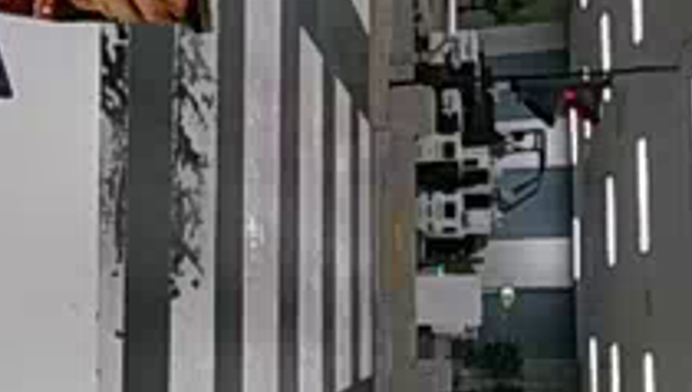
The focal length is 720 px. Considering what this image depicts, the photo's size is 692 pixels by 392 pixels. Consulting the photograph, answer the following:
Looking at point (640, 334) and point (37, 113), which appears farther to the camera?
point (640, 334)

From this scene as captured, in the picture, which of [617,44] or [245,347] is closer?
[245,347]

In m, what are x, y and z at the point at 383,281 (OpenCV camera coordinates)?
(0.342, 0.831, 6.922)

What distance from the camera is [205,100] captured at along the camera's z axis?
281.8cm

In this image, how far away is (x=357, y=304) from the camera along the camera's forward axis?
569.2 cm

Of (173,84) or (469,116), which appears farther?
(469,116)

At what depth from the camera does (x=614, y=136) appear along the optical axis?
1023.1 cm

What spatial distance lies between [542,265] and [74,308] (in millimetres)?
14805

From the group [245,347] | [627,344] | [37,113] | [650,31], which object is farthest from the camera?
[627,344]

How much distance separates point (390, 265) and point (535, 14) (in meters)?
9.558

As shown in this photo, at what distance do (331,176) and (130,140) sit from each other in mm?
2823

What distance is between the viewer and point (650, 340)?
26.803 ft

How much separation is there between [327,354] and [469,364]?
10879 mm

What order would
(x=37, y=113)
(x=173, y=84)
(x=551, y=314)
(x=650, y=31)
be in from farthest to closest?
(x=551, y=314) > (x=650, y=31) > (x=173, y=84) > (x=37, y=113)

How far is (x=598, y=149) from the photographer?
461.89 inches

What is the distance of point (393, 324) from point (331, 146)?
2557 millimetres

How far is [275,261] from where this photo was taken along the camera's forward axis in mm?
3616

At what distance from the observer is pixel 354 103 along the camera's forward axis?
587.6 centimetres

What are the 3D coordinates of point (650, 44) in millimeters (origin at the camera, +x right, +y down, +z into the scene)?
(3139, -1559, 8066)

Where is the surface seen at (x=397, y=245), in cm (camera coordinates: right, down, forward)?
(48.6, 50.6, 727.6)

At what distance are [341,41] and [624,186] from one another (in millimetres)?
5516

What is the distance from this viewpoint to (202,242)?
2.721m

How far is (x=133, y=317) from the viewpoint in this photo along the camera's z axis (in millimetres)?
2137
